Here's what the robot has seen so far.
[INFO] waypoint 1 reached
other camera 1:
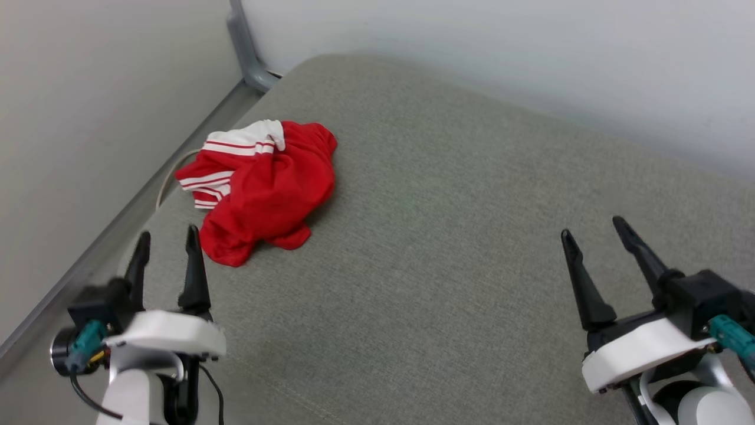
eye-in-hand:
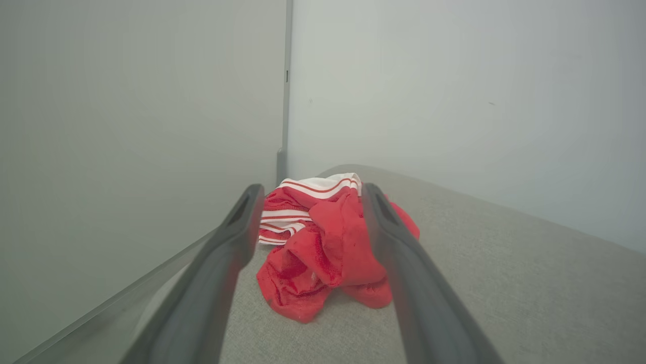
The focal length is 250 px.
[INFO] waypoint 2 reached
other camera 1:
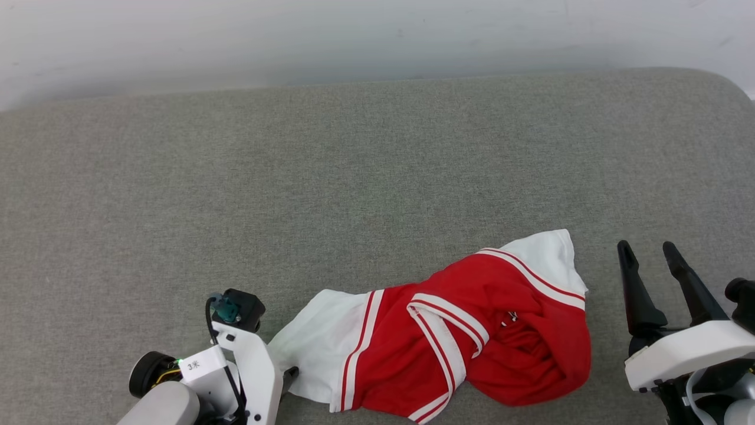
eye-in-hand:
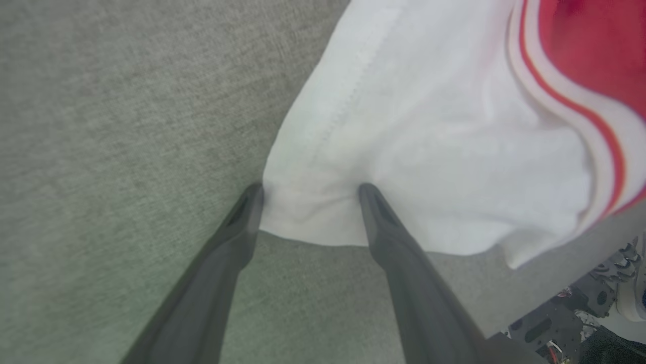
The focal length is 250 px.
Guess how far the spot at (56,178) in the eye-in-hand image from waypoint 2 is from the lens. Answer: 8.0 centimeters
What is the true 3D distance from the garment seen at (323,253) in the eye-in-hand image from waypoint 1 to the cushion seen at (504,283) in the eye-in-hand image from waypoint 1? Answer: 22.3 centimeters
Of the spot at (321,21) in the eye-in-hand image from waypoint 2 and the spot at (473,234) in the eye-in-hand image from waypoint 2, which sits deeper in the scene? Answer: the spot at (473,234) in the eye-in-hand image from waypoint 2
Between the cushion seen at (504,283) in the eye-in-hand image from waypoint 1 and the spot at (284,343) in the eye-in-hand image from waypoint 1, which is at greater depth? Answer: the cushion seen at (504,283) in the eye-in-hand image from waypoint 1
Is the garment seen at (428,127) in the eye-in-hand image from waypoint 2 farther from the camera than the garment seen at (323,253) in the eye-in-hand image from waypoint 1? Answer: no
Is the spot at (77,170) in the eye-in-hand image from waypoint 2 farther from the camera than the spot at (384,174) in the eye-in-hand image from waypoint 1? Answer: no
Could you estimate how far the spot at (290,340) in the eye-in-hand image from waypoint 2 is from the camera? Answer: 11.3 centimeters
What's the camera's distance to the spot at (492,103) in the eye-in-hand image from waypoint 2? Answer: 10.1 centimeters
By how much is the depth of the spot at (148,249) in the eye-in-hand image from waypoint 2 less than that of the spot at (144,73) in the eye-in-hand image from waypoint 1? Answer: 38.3 centimeters
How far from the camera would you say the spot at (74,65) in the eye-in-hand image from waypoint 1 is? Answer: 37.6 centimeters
